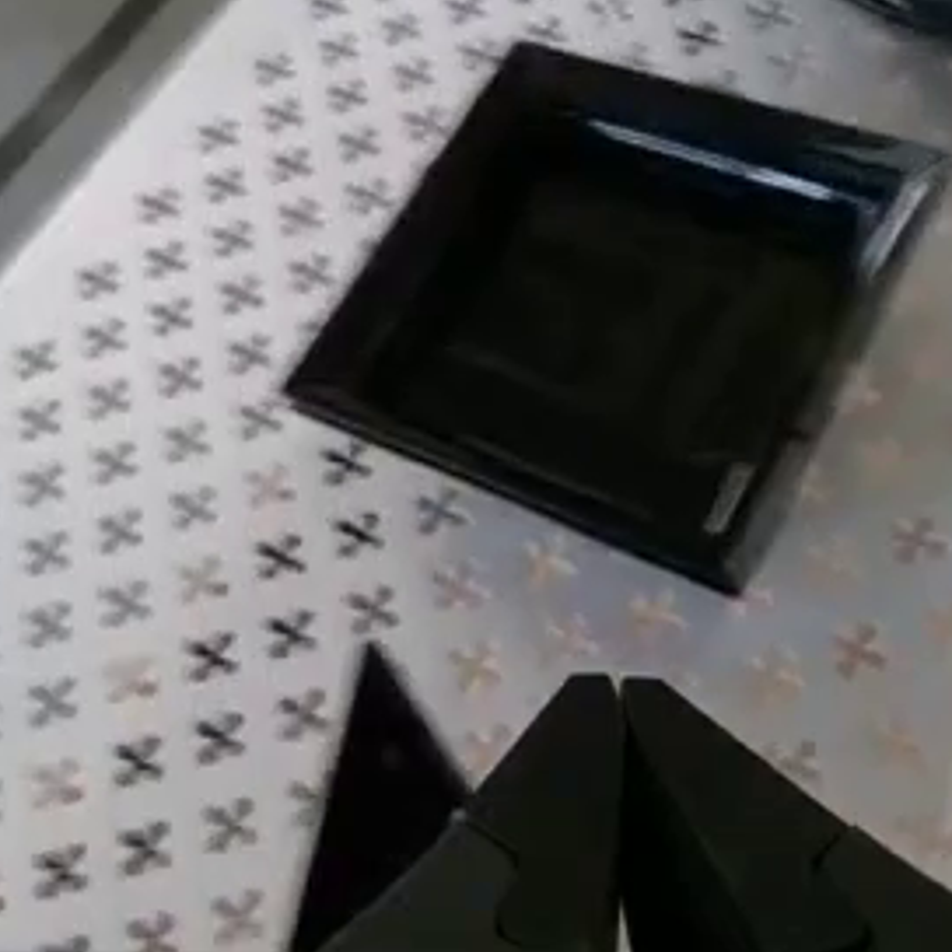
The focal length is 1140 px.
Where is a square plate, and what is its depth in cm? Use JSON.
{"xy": [596, 334], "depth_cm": 12.6}
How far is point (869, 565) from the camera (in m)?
0.124
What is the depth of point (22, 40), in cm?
167.6
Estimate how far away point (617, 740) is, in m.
0.090
